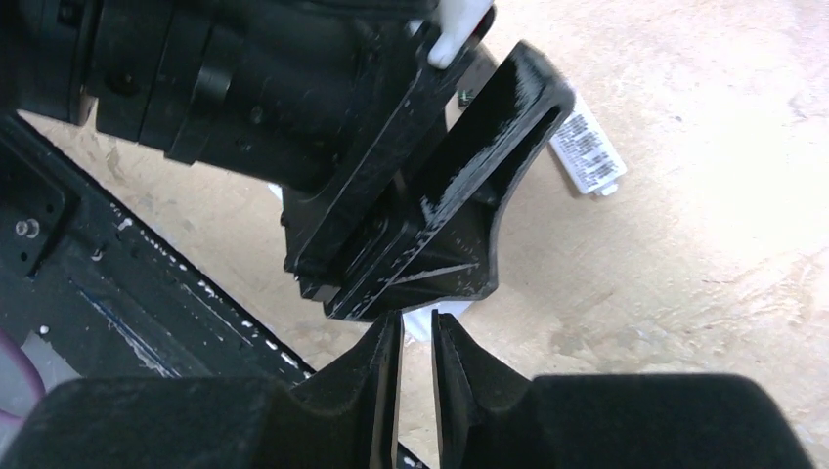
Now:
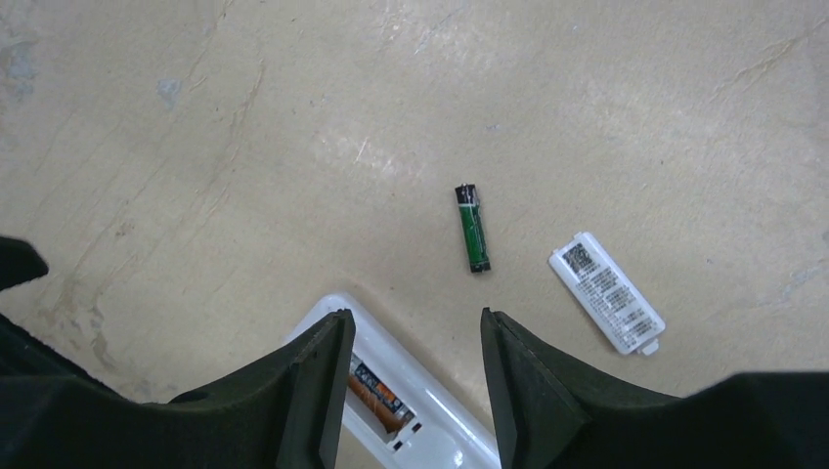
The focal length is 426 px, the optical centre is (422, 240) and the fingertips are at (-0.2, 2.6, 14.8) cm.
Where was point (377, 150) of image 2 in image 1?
out of view
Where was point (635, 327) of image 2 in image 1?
[598, 170]
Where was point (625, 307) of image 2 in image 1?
[592, 151]
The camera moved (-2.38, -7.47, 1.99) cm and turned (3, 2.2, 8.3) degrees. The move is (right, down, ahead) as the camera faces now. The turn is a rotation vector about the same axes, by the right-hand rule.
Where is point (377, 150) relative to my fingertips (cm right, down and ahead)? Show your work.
In image 1: out of view, so can't triangulate
Estimated depth ≈ 22.1 cm
Right of the camera = (x - centre x) × depth / focal length = (377 - 422) × 22.1 / 426 = -2.3 cm
Down from the camera = (y - centre y) × depth / focal length = (150 - 240) × 22.1 / 426 = -4.7 cm
Offset = (right, down, depth) - fingertips = (-2.3, -4.7, 22.1) - (-0.2, 2.6, 14.8) = (-2.1, -7.3, 7.3) cm
If I closed now, would that point be between the fingertips? no
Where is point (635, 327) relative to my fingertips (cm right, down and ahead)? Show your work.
In image 1: (598, 170)
Lens distortion: small
With the camera's turn undone = (598, 170) rotated by (-3, -2.2, -8.3) degrees = (568, 171)
Disparity in y = 171 - 327 = -156 px
Pixels from centre = 171 - 240 = -69 px
Depth = (focal length × move down - pixels from centre × move ahead) / disparity = (426 × (-7.47) - (-69) × 1.99) / (-156) = (-3182.22 - (-137.31)) / (-156) = -3044.91 / (-156) = 19.5 cm
Right of the camera ≈ 9.9 cm
Down from the camera ≈ 4.0 cm
Offset = (right, down, depth) - fingertips = (9.9, 4.0, 19.5) - (-0.2, 2.6, 14.8) = (10.1, 1.4, 4.7) cm
If I closed now, would that point be between the fingertips? no
